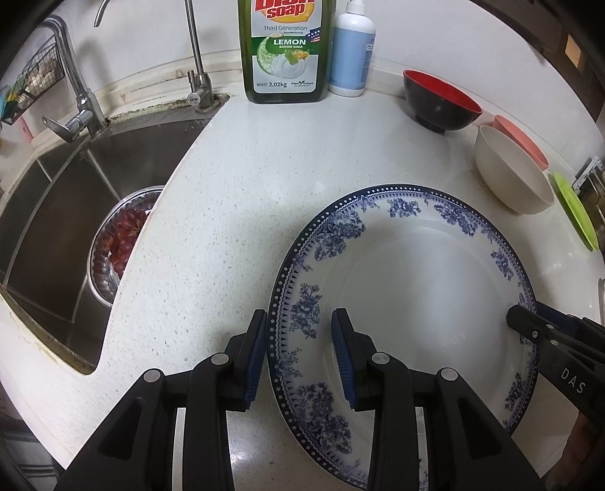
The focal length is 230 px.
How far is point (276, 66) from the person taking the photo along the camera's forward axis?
0.20m

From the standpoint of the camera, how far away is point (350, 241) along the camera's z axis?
5.63 inches

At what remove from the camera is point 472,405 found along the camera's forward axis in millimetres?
48

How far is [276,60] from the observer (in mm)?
193

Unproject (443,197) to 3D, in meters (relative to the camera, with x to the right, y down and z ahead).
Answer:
(0.119, -0.049, 0.161)

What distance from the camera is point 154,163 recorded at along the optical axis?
1.110 ft

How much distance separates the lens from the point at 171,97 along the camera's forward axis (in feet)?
0.96

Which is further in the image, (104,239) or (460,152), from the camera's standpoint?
(104,239)

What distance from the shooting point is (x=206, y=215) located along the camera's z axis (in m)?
0.16

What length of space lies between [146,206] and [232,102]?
0.869 feet

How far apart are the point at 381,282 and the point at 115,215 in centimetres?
47.0

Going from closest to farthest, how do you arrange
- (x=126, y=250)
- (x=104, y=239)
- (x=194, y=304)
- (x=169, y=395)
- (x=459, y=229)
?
(x=169, y=395), (x=194, y=304), (x=459, y=229), (x=126, y=250), (x=104, y=239)

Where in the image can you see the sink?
[56, 211]

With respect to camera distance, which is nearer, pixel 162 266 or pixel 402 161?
pixel 162 266

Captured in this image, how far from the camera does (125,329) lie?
11.6 cm

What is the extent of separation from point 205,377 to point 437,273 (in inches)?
6.01

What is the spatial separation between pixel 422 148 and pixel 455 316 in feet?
0.62

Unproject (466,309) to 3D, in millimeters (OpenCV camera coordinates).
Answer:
(119, 38, 131)
